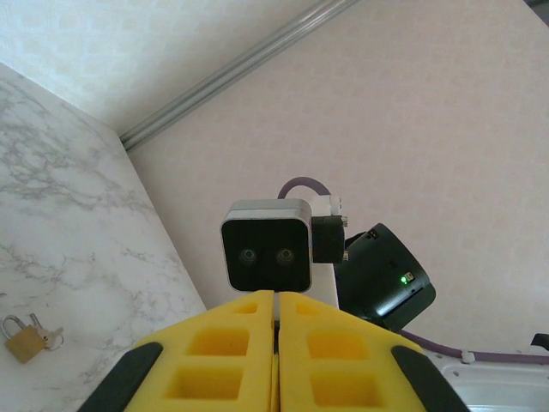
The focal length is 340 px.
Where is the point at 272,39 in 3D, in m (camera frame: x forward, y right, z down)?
(0.793, -0.002, -0.391)

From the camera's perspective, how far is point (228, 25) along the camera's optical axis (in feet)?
2.285

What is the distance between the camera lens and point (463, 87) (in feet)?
2.403

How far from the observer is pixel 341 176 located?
0.746 metres

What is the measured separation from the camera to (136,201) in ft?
2.240

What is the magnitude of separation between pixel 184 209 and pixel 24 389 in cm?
53.5

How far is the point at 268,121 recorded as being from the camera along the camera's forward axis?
2.605 ft

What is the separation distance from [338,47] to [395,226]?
1.443 ft

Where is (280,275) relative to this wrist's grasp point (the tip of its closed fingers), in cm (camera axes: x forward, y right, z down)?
(6.8, 0.3, 0.5)

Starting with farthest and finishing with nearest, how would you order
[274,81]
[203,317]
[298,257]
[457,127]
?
[274,81] > [457,127] > [298,257] > [203,317]

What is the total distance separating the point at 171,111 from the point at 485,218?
0.739m

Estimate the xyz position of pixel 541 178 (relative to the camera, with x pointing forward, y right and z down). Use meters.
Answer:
(0.676, 0.546, -0.052)

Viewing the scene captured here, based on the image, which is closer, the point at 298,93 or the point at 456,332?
the point at 456,332

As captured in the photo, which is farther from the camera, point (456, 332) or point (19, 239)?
point (456, 332)

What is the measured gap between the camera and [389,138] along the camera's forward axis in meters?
0.742

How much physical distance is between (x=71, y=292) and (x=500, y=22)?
964 mm

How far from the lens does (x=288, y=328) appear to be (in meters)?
0.071

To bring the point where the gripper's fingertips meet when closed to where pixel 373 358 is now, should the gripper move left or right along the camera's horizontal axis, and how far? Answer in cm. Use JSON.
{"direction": "right", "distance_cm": 1.7}

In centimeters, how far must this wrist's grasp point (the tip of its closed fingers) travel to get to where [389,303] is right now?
16.9

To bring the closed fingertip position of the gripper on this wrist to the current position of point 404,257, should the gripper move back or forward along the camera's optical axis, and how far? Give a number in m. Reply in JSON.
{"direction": "forward", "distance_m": 0.137}

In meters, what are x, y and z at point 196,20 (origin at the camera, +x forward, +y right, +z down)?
(0.644, -0.148, -0.356)

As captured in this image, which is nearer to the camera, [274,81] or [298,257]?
[298,257]

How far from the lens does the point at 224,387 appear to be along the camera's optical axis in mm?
60

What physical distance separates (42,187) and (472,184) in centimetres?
76.6

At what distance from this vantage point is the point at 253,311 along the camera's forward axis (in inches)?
3.19

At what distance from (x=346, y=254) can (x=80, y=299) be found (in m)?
0.353

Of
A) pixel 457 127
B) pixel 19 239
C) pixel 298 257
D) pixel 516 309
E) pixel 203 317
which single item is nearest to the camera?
pixel 203 317
